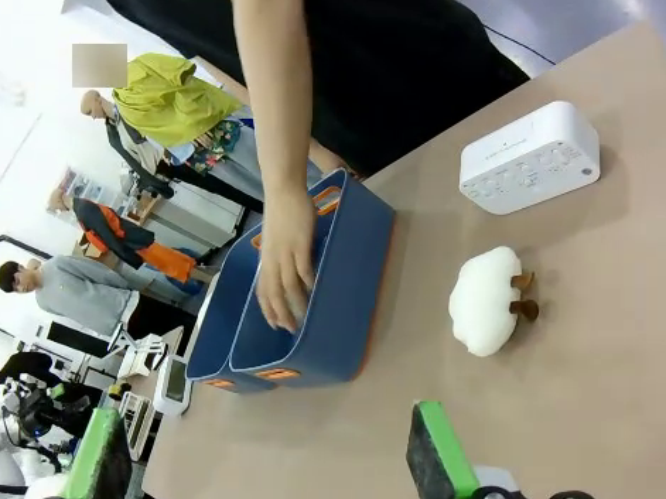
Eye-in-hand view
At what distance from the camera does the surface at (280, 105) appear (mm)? I'd say 591 mm.
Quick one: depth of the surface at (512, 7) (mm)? Somewhere near 2223 mm.
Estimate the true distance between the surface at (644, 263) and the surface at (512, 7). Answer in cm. They're about 231.0 cm apart.
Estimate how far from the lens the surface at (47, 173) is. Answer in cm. About 450.0 cm.
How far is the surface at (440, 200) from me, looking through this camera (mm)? The depth is 619 mm.
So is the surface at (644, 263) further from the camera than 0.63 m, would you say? no
